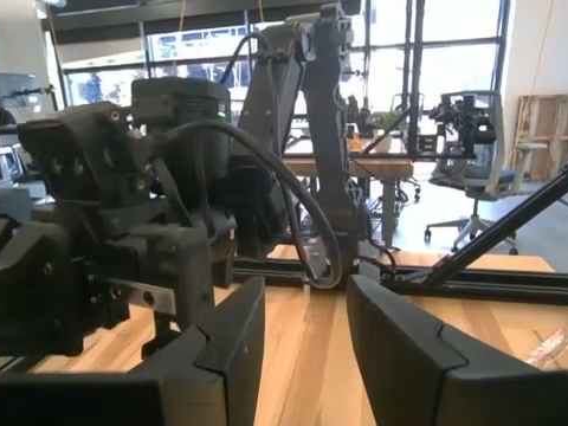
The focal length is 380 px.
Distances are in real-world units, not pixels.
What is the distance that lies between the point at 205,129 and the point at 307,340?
36.2cm

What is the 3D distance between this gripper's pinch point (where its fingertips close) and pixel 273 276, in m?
0.56

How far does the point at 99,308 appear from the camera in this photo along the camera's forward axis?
17.1cm

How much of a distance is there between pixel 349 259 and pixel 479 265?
239 mm

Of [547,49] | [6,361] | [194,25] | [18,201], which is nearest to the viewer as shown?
[6,361]

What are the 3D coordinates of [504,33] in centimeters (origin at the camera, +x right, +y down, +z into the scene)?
(231.7, -188.4, 406.2)

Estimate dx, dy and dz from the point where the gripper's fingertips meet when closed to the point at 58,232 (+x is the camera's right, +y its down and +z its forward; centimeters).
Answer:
(-10.3, -1.2, 4.9)

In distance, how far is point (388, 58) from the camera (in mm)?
3640

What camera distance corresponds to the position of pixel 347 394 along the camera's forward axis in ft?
1.35

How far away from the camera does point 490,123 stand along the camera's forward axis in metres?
1.96

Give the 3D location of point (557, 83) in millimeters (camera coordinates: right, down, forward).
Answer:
(2880, -1363, 4074)

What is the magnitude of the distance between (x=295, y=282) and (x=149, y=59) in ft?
16.43

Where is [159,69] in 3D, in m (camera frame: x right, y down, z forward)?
(-1.607, -1.847, 4.882)

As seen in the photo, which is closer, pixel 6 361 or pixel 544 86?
pixel 6 361

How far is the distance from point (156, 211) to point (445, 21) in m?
4.80

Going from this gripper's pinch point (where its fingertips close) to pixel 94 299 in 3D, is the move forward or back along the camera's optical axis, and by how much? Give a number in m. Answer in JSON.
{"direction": "forward", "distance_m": 0.060}

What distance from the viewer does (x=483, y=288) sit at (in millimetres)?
589

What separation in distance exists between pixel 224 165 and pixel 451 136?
2274mm

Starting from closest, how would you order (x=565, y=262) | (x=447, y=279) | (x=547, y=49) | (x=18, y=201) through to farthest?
(x=447, y=279), (x=565, y=262), (x=18, y=201), (x=547, y=49)

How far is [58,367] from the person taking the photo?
1.535 ft

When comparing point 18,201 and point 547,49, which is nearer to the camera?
point 18,201

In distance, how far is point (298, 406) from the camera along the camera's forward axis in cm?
39.8

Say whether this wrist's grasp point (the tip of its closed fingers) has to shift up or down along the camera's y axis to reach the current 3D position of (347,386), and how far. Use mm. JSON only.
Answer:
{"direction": "down", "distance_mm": 172}

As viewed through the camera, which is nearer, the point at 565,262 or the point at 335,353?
the point at 335,353

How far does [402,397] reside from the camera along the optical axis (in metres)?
0.07

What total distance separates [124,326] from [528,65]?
15.859 ft

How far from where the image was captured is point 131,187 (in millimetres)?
197
